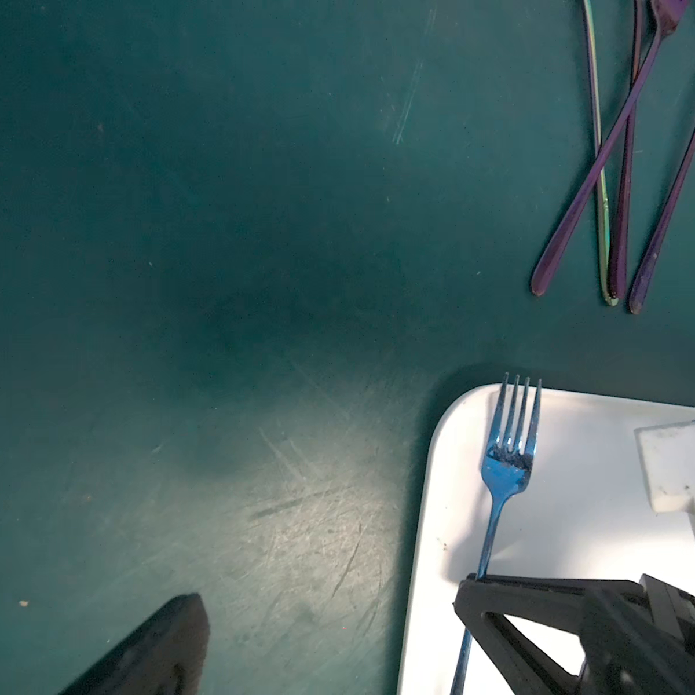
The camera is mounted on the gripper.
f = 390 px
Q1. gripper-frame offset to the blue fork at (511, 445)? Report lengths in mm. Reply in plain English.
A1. The fingertips will meet the blue fork at (511, 445) after a gripper-frame move of 59mm to the right, 42mm down and 98mm forward.

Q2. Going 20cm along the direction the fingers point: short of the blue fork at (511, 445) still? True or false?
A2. false

